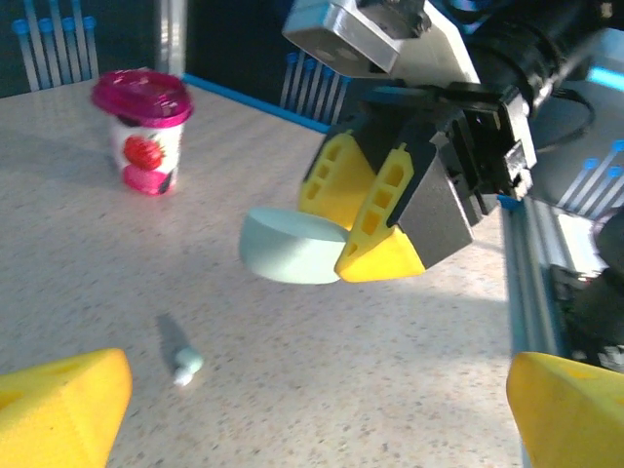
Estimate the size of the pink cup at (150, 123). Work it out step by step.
Actual span ~ 12.7 cm
Edge pixels: (130, 70), (174, 186)
Apparent span = sqrt((174 - 130)**2 + (186 - 70)**2) = 124 px
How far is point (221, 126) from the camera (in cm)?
60.7
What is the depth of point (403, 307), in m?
0.374
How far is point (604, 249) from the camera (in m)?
0.357
